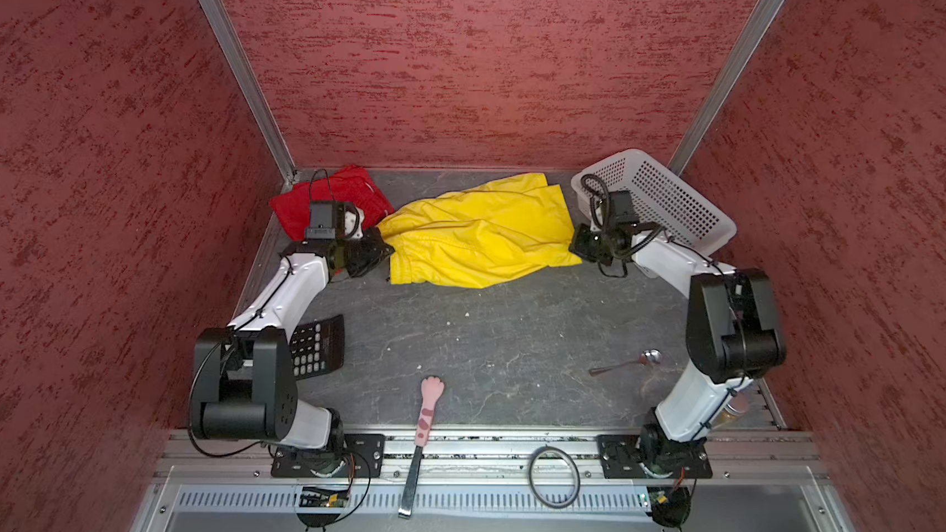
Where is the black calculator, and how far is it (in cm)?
(328, 346), 86.0 cm
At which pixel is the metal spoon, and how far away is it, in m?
(649, 357), 0.854 m
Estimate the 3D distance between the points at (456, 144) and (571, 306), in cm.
56.0
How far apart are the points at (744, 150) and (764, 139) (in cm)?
7.3
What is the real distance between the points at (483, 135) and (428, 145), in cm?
16.7
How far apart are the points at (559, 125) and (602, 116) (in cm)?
11.8
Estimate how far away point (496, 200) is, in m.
1.086
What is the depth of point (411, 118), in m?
1.119
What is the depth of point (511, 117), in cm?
111.1
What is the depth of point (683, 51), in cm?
97.7
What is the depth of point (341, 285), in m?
0.989
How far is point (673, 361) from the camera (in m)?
0.879
